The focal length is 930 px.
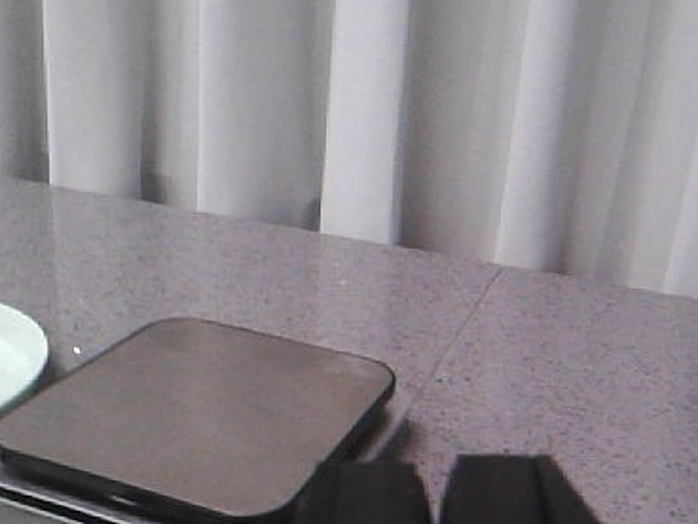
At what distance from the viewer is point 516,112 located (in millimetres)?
686

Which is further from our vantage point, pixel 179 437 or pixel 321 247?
pixel 321 247

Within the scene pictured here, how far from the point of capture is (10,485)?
1.238 ft

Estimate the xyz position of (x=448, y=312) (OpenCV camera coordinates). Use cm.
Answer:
(6.7, 3.4, 62.7)

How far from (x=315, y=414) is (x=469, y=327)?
215mm

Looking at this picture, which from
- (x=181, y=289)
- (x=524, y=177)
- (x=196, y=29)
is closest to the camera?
(x=181, y=289)

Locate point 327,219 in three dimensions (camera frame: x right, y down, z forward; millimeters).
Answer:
(-18, -35, 775)

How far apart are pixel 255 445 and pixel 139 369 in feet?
0.279

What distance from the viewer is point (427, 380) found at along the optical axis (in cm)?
53.0

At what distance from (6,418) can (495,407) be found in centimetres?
24.6

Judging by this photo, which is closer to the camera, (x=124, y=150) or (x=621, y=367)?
(x=621, y=367)

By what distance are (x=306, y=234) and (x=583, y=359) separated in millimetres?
275

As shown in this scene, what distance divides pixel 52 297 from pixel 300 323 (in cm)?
15.9

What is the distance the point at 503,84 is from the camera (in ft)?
2.314

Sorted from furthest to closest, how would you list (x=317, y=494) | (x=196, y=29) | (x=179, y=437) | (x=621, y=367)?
(x=196, y=29)
(x=621, y=367)
(x=179, y=437)
(x=317, y=494)

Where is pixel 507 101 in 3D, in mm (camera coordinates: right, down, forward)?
(120, -121, 701)

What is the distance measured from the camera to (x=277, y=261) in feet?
2.283

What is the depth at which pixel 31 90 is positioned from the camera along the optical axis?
87.0 centimetres

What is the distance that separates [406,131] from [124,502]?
425 millimetres

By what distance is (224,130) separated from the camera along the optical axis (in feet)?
2.541

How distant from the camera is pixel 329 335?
0.580 metres

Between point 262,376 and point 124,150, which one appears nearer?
point 262,376

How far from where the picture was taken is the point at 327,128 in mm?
752
